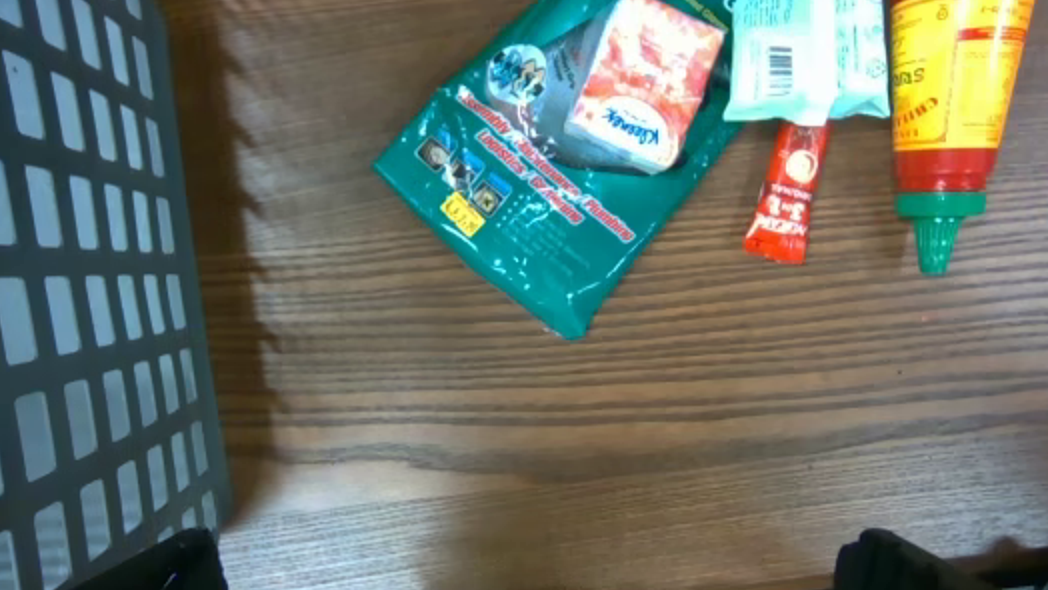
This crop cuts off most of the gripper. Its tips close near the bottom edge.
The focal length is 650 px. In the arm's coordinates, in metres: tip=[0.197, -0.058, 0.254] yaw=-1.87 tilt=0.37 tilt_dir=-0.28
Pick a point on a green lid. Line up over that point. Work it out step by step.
Green lid: pixel (935, 211)
Going straight down, the gripper lands at: (541, 353)
Gap right in the image ≈ 0.197 m
Gap up in the image ≈ 0.078 m
Image right, in the arm's axes = (cos(yaw), sin(yaw)) = (cos(-1.87), sin(-1.87)) = (-0.295, -0.956)
Image up, in the arm's axes = (-sin(yaw), cos(yaw)) = (0.956, -0.295)
Move = gap right × image right + gap up × image up = 0.197 × (-0.295, -0.956) + 0.078 × (0.956, -0.295) = (0.016, -0.211) m
New position = tip + move = (0.197, -0.058) + (0.016, -0.211) = (0.213, -0.269) m
Distance to move = √(0.016² + (-0.211)²) = 0.212 m
Lined up to begin with (within 0.02 m)? 0.212 ≥ 0.02, so no
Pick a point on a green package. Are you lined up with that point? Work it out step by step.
Green package: pixel (553, 153)
Going straight down, the gripper lands at: (541, 353)
Gap right in the image ≈ 0.004 m
Gap up in the image ≈ 0.105 m
Image right, in the arm's axes = (cos(yaw), sin(yaw)) = (cos(-1.87), sin(-1.87)) = (-0.295, -0.956)
Image up, in the arm's axes = (-sin(yaw), cos(yaw)) = (0.956, -0.295)
Move = gap right × image right + gap up × image up = 0.004 × (-0.295, -0.956) + 0.105 × (0.956, -0.295) = (0.099, -0.035) m
New position = tip + move = (0.197, -0.058) + (0.099, -0.035) = (0.296, -0.093) m
Distance to move = √(0.099² + (-0.035)²) = 0.105 m
Lined up (within 0.02 m)? 0.105 ≥ 0.02, so no
